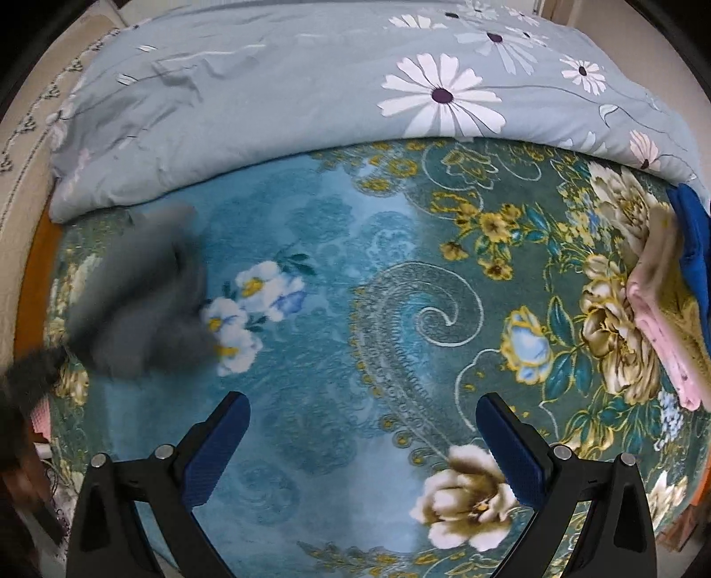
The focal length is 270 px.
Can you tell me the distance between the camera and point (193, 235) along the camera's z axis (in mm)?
389

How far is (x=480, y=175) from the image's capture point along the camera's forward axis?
1.100ft

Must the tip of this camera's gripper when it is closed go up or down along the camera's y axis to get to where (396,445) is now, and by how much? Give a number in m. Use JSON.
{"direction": "down", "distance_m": 0.122}

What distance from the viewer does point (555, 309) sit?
0.29 meters

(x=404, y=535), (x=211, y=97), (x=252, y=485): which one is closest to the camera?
(x=404, y=535)

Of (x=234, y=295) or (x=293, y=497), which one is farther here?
(x=234, y=295)

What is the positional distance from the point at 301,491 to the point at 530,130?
0.62m

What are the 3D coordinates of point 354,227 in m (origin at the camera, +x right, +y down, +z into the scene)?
(-0.001, -0.109, 0.346)

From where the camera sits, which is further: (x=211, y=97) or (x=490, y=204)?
(x=211, y=97)

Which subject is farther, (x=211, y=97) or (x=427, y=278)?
(x=211, y=97)

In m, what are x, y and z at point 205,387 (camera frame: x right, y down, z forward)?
(-0.213, 0.108, 0.334)

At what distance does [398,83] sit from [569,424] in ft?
1.87

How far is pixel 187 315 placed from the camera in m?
0.33

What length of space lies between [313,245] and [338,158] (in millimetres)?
152

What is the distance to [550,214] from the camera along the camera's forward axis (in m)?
0.31

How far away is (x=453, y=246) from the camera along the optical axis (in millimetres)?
324

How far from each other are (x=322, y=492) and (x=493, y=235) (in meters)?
0.40

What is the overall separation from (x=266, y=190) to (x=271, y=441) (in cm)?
36.5

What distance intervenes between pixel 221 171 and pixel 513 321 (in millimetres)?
505

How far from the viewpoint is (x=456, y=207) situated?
13.09 inches

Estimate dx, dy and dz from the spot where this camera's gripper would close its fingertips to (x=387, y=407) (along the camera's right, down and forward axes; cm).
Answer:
(3.6, 7.5, 17.1)

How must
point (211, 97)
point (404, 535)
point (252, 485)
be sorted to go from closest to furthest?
1. point (404, 535)
2. point (252, 485)
3. point (211, 97)

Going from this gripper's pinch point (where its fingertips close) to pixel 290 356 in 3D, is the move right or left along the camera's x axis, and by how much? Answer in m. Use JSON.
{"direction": "left", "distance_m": 0.081}

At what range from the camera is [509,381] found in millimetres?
284

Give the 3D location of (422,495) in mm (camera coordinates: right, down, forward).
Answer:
(80, 220, 265)

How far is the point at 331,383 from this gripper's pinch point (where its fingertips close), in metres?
0.20

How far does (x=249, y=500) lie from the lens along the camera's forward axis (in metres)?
0.29
